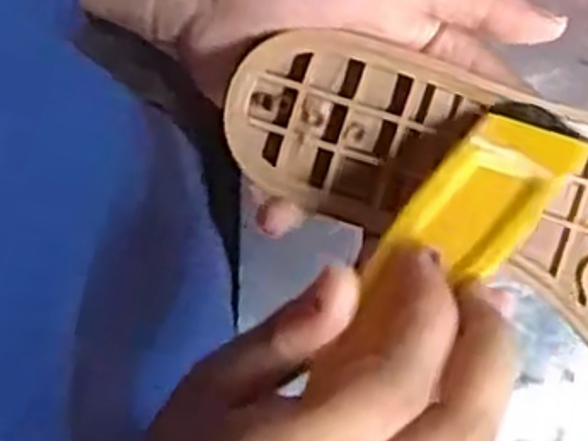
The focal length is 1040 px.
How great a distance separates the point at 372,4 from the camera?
1.020 feet

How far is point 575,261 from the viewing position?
34.7cm

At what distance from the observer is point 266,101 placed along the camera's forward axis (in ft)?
1.09

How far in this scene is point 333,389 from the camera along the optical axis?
0.27m

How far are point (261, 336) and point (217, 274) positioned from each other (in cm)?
18.0

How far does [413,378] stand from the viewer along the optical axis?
0.27 metres

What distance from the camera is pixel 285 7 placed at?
0.31 meters

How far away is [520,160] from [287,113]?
7.5 cm

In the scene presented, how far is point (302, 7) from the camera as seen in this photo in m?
0.31

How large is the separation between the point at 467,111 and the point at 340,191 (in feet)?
0.16

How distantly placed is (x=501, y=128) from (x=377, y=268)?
0.221 ft

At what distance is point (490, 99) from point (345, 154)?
5.1 cm

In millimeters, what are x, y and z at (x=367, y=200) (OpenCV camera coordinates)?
(24, -7, 334)

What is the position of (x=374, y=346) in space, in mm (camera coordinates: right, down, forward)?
(21, 32, 274)

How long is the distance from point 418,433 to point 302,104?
0.372ft

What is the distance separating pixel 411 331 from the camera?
10.82 inches

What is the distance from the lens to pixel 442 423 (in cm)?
26.7

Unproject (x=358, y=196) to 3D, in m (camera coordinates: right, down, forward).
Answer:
(0.021, -0.008, 0.335)
